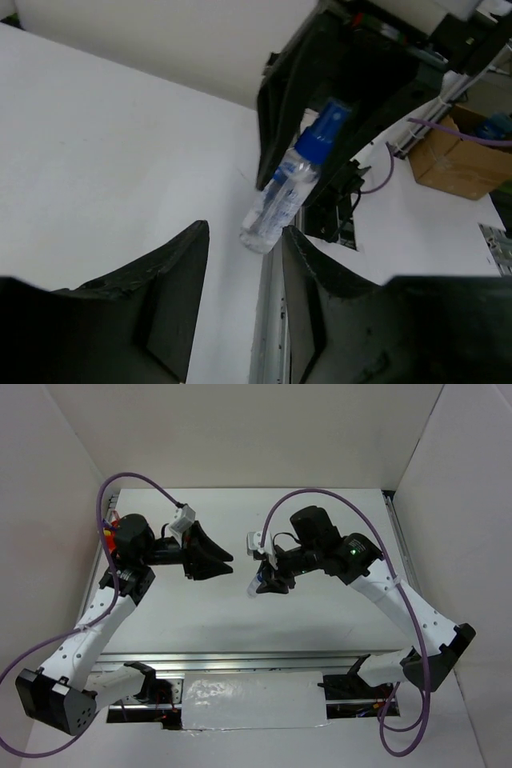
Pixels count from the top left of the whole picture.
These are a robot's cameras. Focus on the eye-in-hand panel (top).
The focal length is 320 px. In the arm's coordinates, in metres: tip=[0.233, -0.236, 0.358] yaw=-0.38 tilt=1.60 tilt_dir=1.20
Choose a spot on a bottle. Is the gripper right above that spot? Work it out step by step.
Bottle: pixel (284, 193)
Where the gripper would land: (174, 376)
Offset right in the image ≈ 0.036 m
Offset up in the image ≈ 0.060 m
Image right, in the arm's axes = (cos(yaw), sin(yaw)) = (cos(-0.38), sin(-0.38)) = (0.929, -0.371)
Image up, in the arm's axes = (-sin(yaw), cos(yaw)) = (0.371, 0.929)
Move = offset right · image right + offset up · image up = 0.036 · (0.929, -0.371) + 0.060 · (0.371, 0.929) = (0.056, 0.042) m
Goal = tip + move = (0.233, -0.236) + (0.056, 0.042) = (0.289, -0.194) m
Distance to move = √(0.056² + 0.042²) = 0.070 m
Lined up (within 0.02 m)? 0.070 ≥ 0.02, so no
